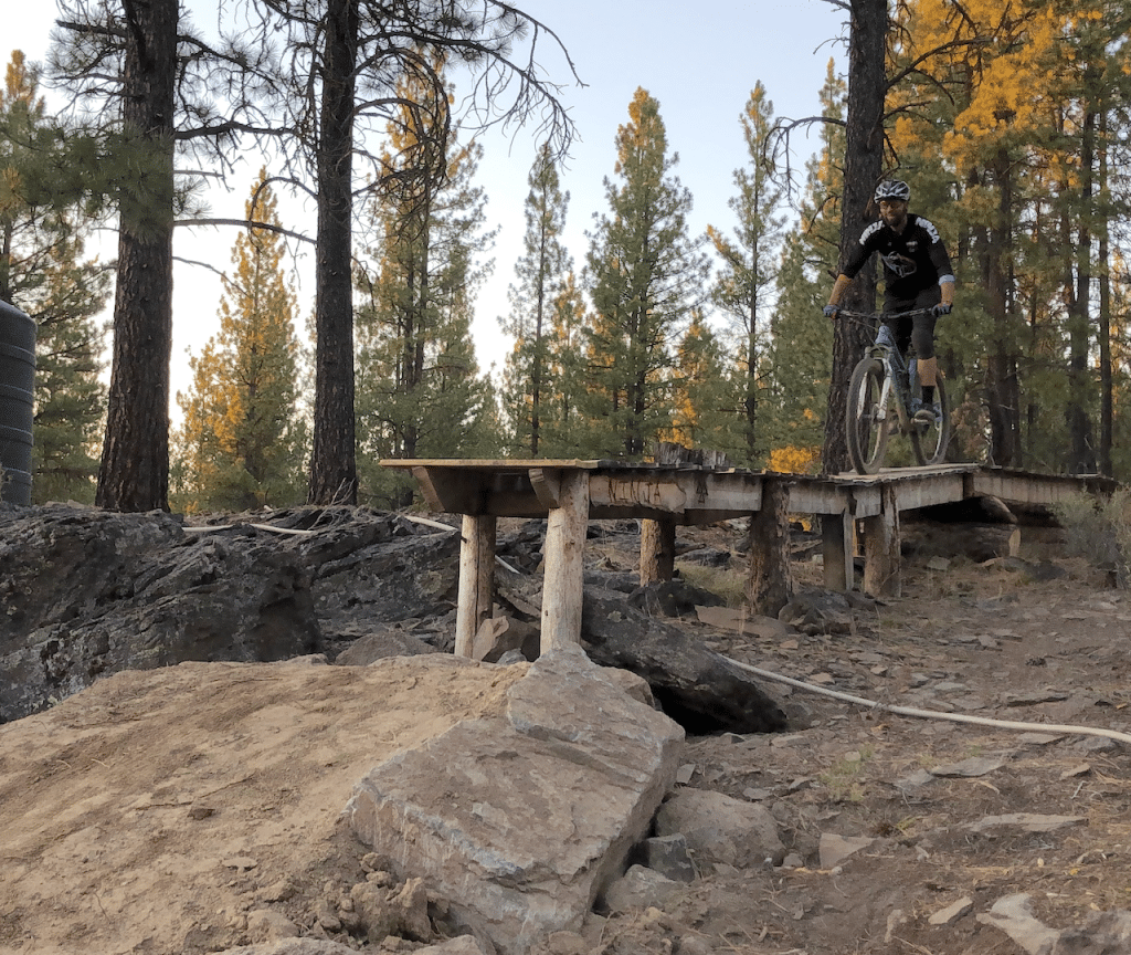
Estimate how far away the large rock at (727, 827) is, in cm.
278.3
